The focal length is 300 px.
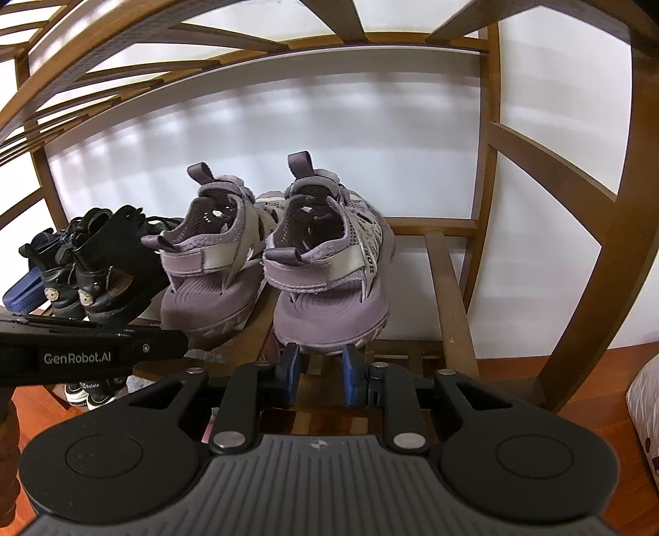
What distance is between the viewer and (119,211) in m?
0.216

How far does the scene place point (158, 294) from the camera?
264 millimetres

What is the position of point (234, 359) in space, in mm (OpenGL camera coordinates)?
(-55, -56, -193)

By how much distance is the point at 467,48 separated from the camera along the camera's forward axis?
0.637ft

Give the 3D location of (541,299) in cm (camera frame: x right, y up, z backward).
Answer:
(32.7, -3.4, -36.0)

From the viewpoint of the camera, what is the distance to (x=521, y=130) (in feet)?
0.791

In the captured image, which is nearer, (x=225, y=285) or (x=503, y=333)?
(x=225, y=285)

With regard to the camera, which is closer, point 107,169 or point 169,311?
point 169,311

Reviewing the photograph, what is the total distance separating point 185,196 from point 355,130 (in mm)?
227

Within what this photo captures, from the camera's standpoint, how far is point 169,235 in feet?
0.620

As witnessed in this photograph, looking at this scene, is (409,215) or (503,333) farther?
(503,333)

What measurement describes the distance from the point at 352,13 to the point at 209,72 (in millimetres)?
217

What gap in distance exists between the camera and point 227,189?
22.9 cm

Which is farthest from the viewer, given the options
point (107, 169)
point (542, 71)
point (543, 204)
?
point (107, 169)

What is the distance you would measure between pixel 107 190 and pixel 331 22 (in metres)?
0.406

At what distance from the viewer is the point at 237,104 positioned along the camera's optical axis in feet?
0.939

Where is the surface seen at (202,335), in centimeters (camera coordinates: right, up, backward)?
(-8.0, -4.2, -19.9)

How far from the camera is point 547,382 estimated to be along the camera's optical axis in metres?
0.136

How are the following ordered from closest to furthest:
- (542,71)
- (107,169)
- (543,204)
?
1. (542,71)
2. (543,204)
3. (107,169)

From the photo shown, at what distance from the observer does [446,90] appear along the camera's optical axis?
241 millimetres

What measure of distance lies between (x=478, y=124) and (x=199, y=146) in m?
0.310

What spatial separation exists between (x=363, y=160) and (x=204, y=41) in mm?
209

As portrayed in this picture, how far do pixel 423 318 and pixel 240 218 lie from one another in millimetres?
300
